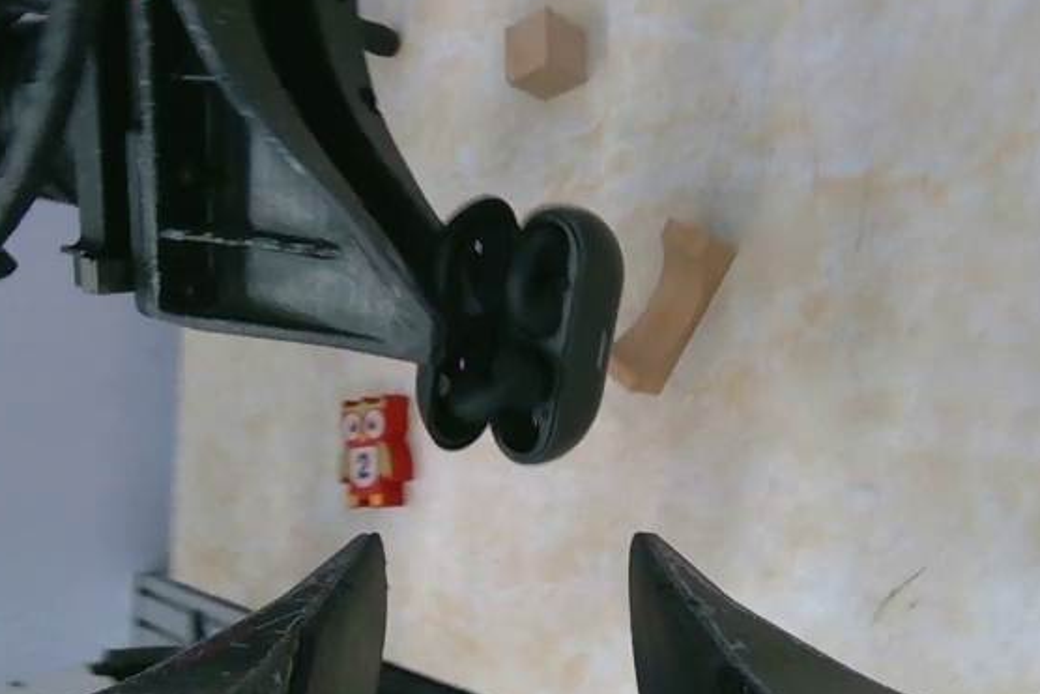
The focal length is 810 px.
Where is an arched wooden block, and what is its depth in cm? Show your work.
Location: (696, 255)
Edge pixels: (627, 387), (705, 230)
Size in pixels = √((705 - 627)² + (387 - 230)²) = 175 px
True size ≈ 7.6 cm
Distance from the camera = focal length × true size / size in pixels = 810 × 7.6 / 175 = 35.2 cm
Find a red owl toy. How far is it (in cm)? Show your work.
Location: (378, 459)
Edge pixels: (376, 397), (376, 507)
Size in pixels = 507 - 397 = 110 px
True size ≈ 6.8 cm
Distance from the camera = focal length × true size / size in pixels = 810 × 6.8 / 110 = 50.1 cm
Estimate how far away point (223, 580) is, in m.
0.665
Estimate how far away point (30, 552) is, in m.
0.694
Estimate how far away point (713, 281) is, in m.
0.361
